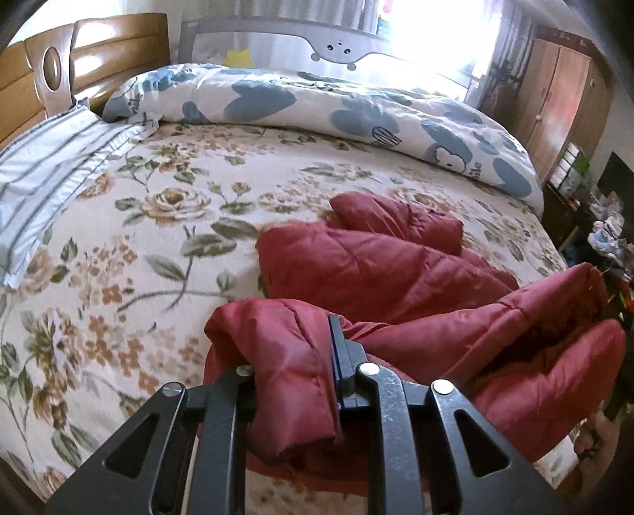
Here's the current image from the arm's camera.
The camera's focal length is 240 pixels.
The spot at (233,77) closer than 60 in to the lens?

Yep

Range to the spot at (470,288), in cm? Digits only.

26.2

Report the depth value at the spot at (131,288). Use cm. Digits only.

28.2

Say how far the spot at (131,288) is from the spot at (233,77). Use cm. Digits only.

79.0

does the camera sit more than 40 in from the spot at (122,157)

Nope

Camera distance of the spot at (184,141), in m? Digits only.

0.582

